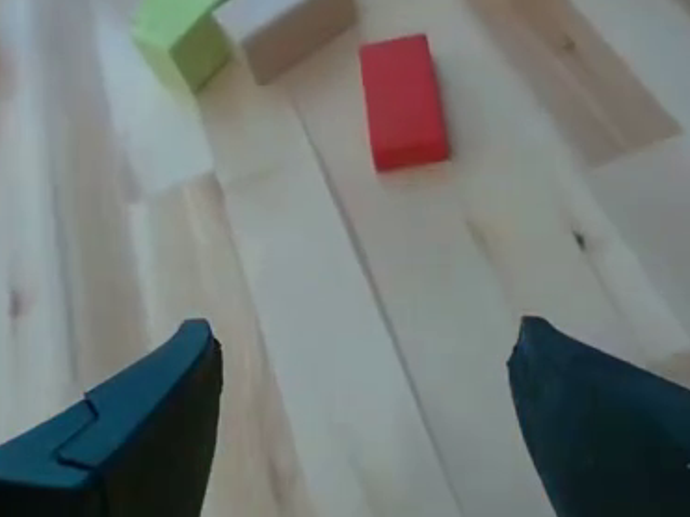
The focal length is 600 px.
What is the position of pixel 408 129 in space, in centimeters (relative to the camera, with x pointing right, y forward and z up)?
(2.5, 24.2, 5.2)

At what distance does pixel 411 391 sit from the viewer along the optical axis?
0.685 feet

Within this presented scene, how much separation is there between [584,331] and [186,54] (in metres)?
0.21

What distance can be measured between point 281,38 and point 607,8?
145 millimetres

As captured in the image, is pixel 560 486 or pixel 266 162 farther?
pixel 266 162

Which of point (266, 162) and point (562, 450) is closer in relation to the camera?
point (562, 450)

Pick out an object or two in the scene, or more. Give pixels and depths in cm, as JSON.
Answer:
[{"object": "red bar", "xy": [402, 99], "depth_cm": 24.9}]

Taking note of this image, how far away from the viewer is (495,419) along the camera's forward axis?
0.20 metres

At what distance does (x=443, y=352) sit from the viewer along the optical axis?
0.21 meters

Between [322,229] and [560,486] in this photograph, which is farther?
[322,229]

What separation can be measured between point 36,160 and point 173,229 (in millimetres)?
97

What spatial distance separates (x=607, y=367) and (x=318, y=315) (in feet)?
0.49

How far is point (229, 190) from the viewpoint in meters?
0.26

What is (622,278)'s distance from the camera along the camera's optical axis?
0.702 ft

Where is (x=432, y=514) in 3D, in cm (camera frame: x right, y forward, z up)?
(2.7, 19.0, -7.9)

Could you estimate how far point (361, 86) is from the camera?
0.905ft

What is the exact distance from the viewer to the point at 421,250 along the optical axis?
23.3 cm

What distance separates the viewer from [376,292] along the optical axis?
0.23m
